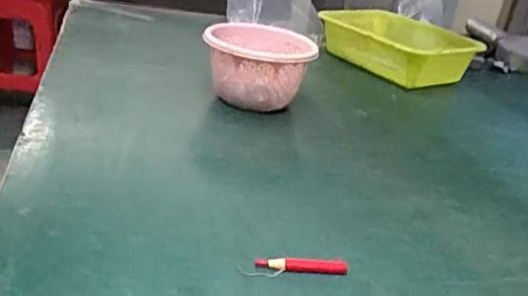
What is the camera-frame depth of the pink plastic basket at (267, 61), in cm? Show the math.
Edge pixels: (210, 55), (318, 55)
Physical span across the view ≈ 14.7 cm
Apparent span = 318 - 210 = 108 px
Focal length ≈ 550 px
Distance from the camera = focal length · physical span / apparent span = 550 · 14.7 / 108 = 74.9 cm
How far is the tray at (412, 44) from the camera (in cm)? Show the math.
Edge pixels: (318, 14), (469, 65)
Physical span across the view ≈ 29.1 cm
Apparent span = √((469 - 318)² + (65 - 14)²) = 159 px
Distance from the camera = focal length · physical span / apparent span = 550 · 29.1 / 159 = 100.7 cm
